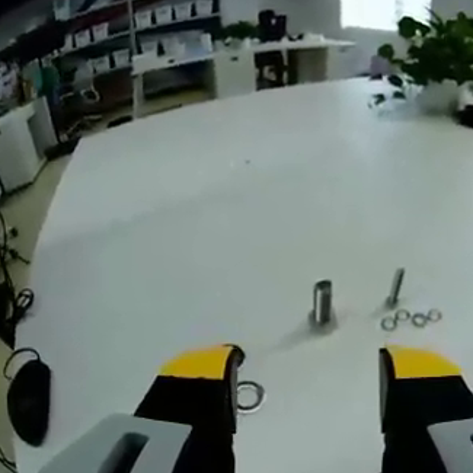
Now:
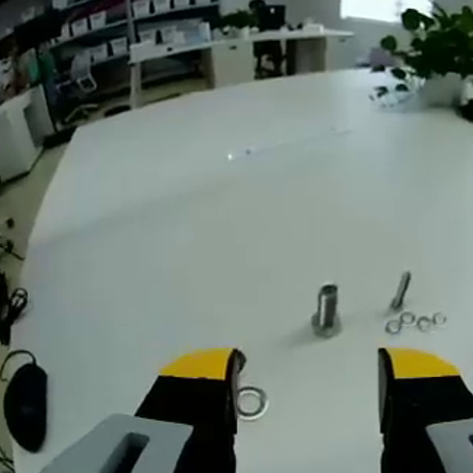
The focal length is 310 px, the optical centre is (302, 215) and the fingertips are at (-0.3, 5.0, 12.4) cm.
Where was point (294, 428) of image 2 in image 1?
[291, 421]
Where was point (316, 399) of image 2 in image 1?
[313, 393]
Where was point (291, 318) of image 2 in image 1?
[289, 316]
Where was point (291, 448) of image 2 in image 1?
[288, 441]
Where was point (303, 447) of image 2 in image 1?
[300, 440]
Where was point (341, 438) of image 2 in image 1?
[339, 432]
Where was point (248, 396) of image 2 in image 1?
[246, 390]
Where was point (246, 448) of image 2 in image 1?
[245, 447]
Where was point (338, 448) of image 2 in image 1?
[336, 442]
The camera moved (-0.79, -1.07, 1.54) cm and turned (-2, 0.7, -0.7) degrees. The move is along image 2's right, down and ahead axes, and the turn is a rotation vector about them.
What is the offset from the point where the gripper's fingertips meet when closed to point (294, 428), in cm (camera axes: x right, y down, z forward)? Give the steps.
Same point in image 1: (291, 421)
Lens distortion: too large to triangulate
Depth by eye ≈ 23.5 cm
Right of the camera ≈ -0.7 cm
Down from the camera ≈ 19.6 cm
From the fingertips = (right, down, depth) - fingertips = (-0.7, 19.6, 23.5) - (-0.3, 5.0, 12.4) = (-0.4, 14.6, 11.1) cm
Between the fingers? no
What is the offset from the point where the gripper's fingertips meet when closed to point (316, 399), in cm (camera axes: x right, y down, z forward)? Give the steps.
Same point in image 1: (313, 393)
Lens distortion: too large to triangulate
Depth by eye ≈ 25.8 cm
Right of the camera ≈ 1.4 cm
Down from the camera ≈ 17.6 cm
From the fingertips = (right, down, depth) - fingertips = (1.4, 17.6, 25.8) - (-0.3, 5.0, 12.4) = (1.7, 12.6, 13.4) cm
Between the fingers? no
